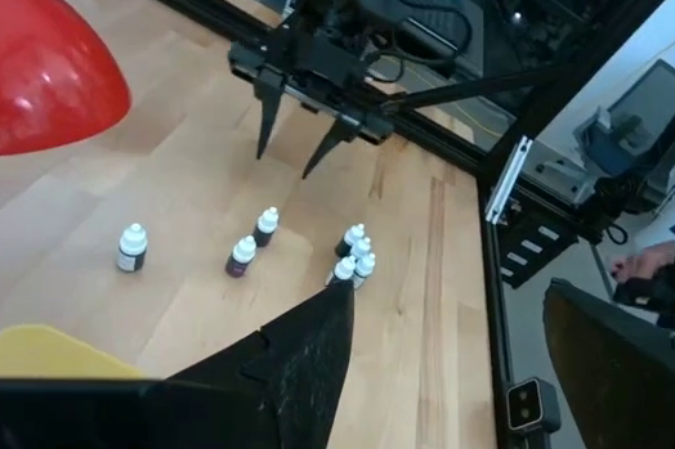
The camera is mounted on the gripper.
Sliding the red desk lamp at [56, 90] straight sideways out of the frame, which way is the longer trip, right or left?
right

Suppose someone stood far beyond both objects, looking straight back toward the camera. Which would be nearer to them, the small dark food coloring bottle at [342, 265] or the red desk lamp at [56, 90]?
the small dark food coloring bottle

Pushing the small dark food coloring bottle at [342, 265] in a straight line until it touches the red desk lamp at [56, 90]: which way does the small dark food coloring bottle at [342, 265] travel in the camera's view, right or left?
left

